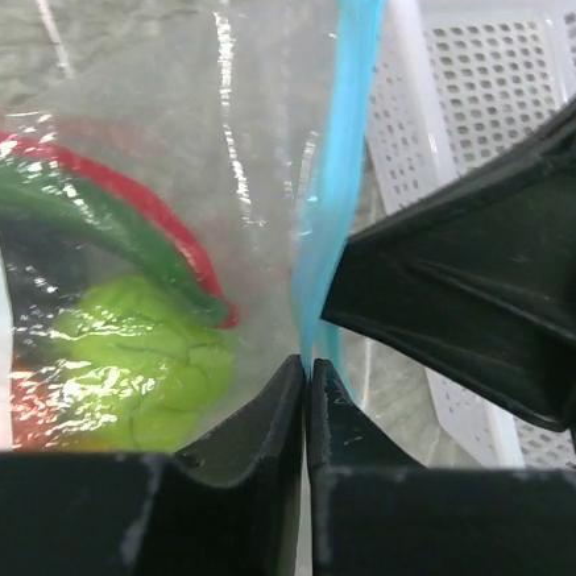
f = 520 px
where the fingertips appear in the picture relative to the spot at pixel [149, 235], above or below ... Below.
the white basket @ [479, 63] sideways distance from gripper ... 10.7 centimeters to the right.
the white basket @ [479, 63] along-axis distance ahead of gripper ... 28.4 centimeters.
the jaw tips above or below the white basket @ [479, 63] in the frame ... Below.
